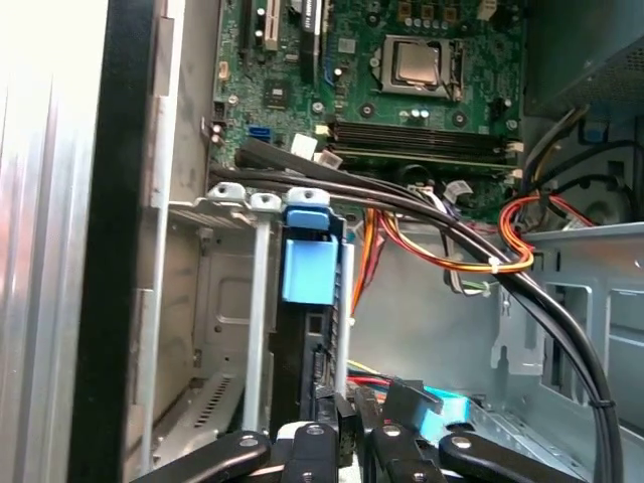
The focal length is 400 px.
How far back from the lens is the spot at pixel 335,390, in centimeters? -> 17 centimeters from the camera.
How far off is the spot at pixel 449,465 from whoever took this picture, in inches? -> The depth is 4 inches.
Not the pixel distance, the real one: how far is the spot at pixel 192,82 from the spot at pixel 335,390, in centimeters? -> It's about 21 centimeters.
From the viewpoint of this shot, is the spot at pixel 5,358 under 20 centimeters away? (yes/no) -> no
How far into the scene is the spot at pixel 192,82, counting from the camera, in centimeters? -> The depth is 25 centimeters.
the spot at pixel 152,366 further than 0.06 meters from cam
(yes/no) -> yes
